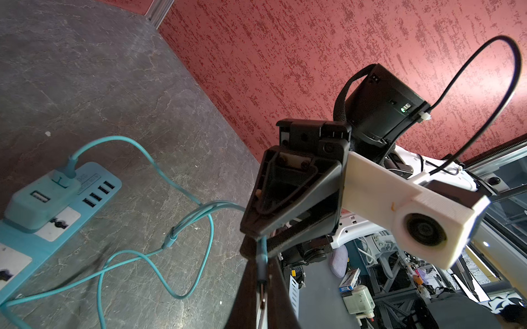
In the frame, are the jaws right or left of the teal adapter seen at (44,198)?
right
Looking at the picture, are the fingertips to the right or to the left of the blue power strip seen at (42,242)?
right
Does pushing the gripper 5.1 inches ahead make its fingertips overshoot the teal adapter seen at (44,198)? (Y/N)
Y
